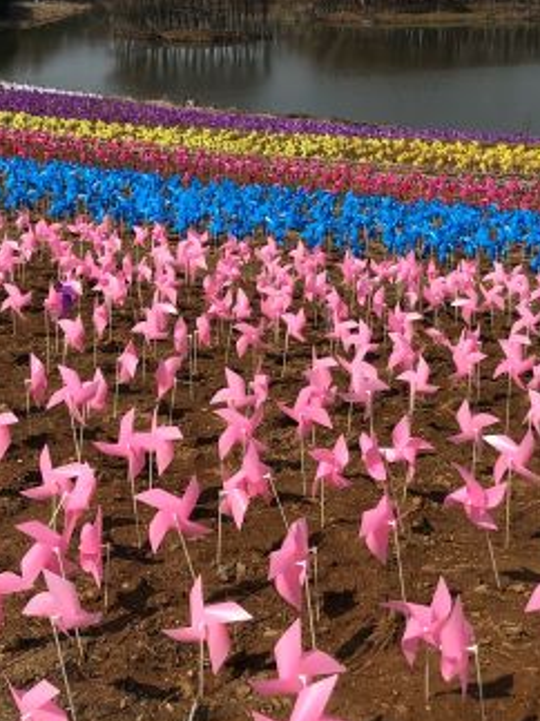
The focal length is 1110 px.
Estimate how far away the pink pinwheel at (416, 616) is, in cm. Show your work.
Edges: (442, 578), (411, 664)
Actual size ≈ 31.7 cm
Apparent size = √((442 − 411)² + (664 − 578)²) = 91 px
Distance from the camera = focal length × actual size ÷ apparent size = 1110 × 31.7 ÷ 91 = 386.7 cm
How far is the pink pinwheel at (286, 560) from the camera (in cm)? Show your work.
Edges: (302, 518), (293, 609)
Actual size ≈ 34.6 cm
Apparent size = √((302 − 293)² + (609 − 518)²) = 91 px
Distance from the camera = focal length × actual size ÷ apparent size = 1110 × 34.6 ÷ 91 = 422.0 cm
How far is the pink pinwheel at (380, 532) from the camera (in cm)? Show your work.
Edges: (387, 494), (378, 561)
Actual size ≈ 27.8 cm
Apparent size = √((387 − 378)² + (561 − 494)²) = 68 px
Distance from the camera = focal length × actual size ÷ apparent size = 1110 × 27.8 ÷ 68 = 453.8 cm
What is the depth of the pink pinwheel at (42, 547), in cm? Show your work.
Edges: (34, 520), (34, 581)
Actual size ≈ 23.6 cm
Apparent size = 581 − 520 = 61 px
Distance from the camera = focal length × actual size ÷ apparent size = 1110 × 23.6 ÷ 61 = 429.4 cm
